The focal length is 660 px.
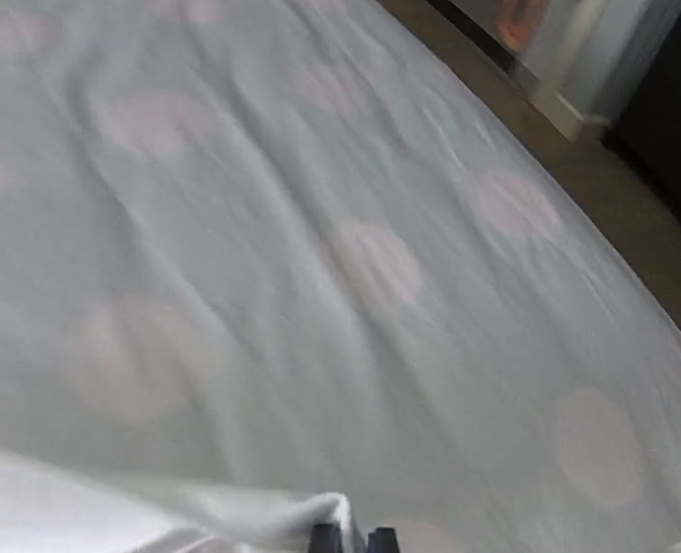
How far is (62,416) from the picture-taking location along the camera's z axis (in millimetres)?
290

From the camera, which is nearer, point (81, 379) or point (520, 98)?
point (81, 379)

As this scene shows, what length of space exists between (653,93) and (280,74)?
1.117m

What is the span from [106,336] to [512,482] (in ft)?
0.713

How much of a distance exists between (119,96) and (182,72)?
0.189 feet

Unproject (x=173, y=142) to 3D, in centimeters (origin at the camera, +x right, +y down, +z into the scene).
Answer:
(-10.9, -9.1, 43.3)

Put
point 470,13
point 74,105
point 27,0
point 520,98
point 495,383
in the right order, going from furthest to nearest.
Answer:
point 470,13 > point 520,98 > point 27,0 > point 74,105 > point 495,383

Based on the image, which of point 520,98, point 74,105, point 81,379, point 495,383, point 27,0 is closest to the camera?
point 81,379

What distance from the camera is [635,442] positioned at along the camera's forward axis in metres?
0.359

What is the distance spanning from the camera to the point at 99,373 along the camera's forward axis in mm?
309

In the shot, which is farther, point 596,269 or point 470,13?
point 470,13

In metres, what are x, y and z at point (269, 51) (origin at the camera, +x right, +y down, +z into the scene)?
(-0.059, -0.188, 0.540)

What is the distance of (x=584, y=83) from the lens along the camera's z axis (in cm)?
143.0

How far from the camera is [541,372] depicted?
1.237ft

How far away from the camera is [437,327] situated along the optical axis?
0.380 meters

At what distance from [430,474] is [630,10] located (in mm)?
1303

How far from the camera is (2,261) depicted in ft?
1.115

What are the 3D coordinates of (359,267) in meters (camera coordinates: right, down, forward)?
(0.011, -0.005, 0.395)

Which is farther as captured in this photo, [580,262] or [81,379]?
[580,262]

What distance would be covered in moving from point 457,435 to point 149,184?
23.4cm

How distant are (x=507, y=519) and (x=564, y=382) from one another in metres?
0.102

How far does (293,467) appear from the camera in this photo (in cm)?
30.1

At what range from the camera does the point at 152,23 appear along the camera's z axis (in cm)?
53.8
